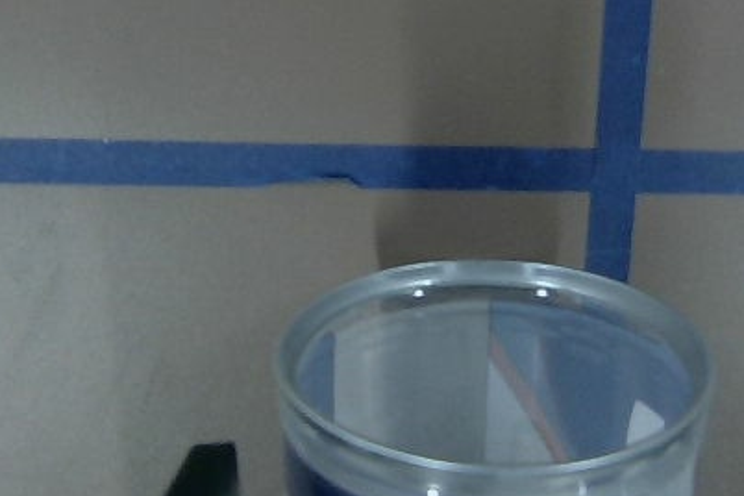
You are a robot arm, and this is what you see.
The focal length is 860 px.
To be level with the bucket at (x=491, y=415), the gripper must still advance 3.7 cm.
